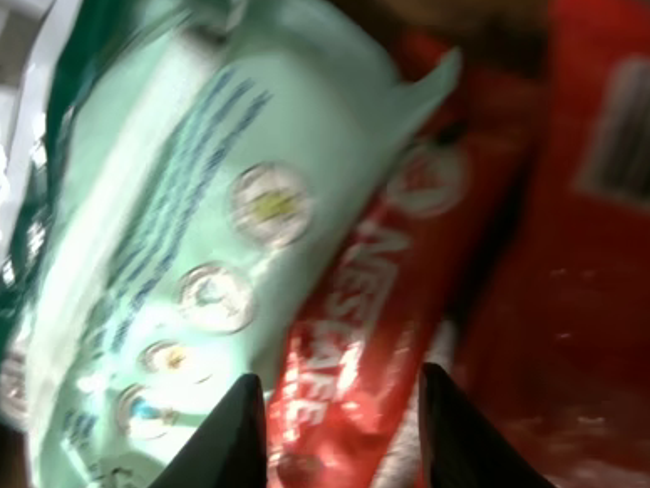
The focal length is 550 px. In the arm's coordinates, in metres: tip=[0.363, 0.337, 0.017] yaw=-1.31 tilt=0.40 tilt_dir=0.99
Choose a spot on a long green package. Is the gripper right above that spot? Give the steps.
Long green package: pixel (253, 109)
Spot straight below the gripper: (339, 395)
Gap right in the picture ≈ -0.011 m
Gap up in the picture ≈ 0.053 m
Picture right, in the arm's axes = (cos(yaw), sin(yaw)) = (cos(-1.31), sin(-1.31)) = (0.258, -0.966)
Picture up, in the arm's axes = (-sin(yaw), cos(yaw)) = (0.966, 0.258)
Move = gap right * picture right + gap up * picture up = -0.011 * (0.258, -0.966) + 0.053 * (0.966, 0.258) = (0.048, 0.024) m
New position = tip + move = (0.363, 0.337) + (0.048, 0.024) = (0.411, 0.361) m
Distance to move = sqrt(0.048^2 + 0.024^2) = 0.054 m
Lined up (within 0.02 m)? 0.054 >= 0.02, so no
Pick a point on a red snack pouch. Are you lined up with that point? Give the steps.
Red snack pouch: pixel (387, 327)
Spot straight below the gripper: (339, 395)
Gap right in the picture ≈ 0.009 m
Gap up in the picture ≈ 0.014 m
Picture right, in the arm's axes = (cos(yaw), sin(yaw)) = (cos(-1.31), sin(-1.31)) = (0.258, -0.966)
Picture up, in the arm's axes = (-sin(yaw), cos(yaw)) = (0.966, 0.258)
Move = gap right * picture right + gap up * picture up = 0.009 * (0.258, -0.966) + 0.014 * (0.966, 0.258) = (0.016, -0.005) m
New position = tip + move = (0.363, 0.337) + (0.016, -0.005) = (0.379, 0.332) m
Distance to move = sqrt(0.016^2 + (-0.005)^2) = 0.017 m
Lined up (within 0.02 m)? 0.017 < 0.02, so yes
